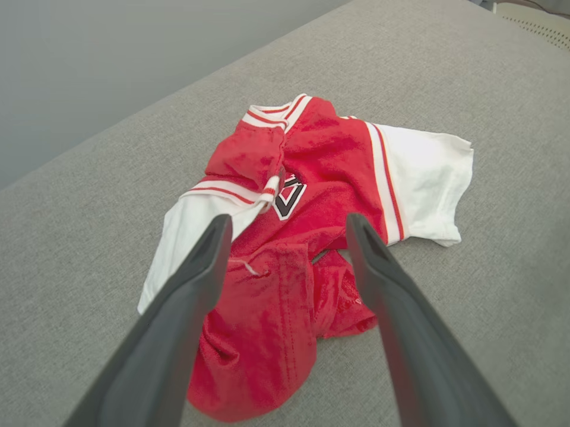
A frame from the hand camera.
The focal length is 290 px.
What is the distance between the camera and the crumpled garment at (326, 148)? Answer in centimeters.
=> 26.0 centimeters, roughly.
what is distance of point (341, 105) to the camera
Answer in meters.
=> About 0.327 meters from the camera.
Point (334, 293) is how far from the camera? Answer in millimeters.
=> Close to 205 millimeters.
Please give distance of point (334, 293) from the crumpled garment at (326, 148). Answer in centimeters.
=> Around 12.7 centimeters.
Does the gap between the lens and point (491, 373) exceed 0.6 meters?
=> no
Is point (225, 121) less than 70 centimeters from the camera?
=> yes
